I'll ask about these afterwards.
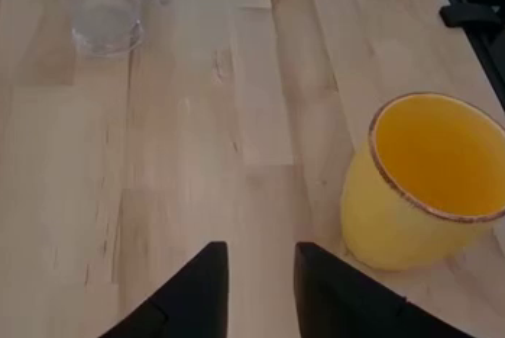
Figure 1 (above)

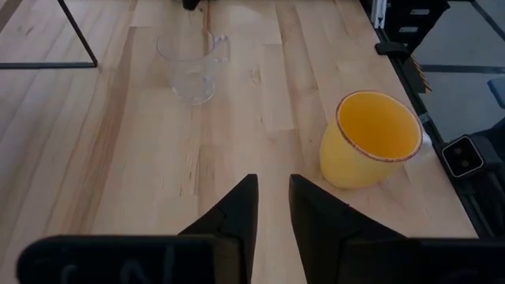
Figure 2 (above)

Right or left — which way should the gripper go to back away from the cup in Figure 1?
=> left
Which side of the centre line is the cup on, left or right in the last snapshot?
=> right
